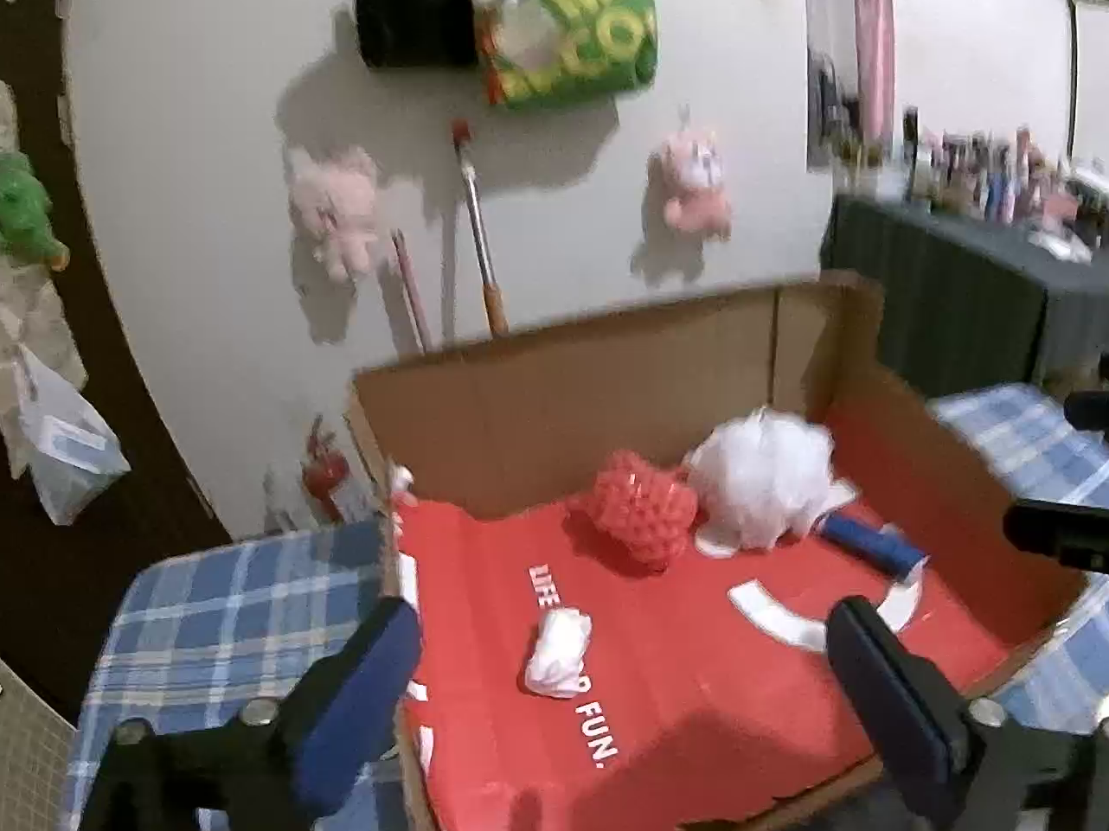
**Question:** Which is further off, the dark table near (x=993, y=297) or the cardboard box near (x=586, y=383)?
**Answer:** dark table

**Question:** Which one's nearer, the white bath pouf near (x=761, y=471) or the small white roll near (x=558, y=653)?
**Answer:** small white roll

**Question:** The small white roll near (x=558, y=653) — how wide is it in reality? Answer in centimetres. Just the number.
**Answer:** 2.9

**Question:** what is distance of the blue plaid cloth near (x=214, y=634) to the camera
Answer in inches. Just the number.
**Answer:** 11.7

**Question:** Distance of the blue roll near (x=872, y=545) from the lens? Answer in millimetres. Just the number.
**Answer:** 320

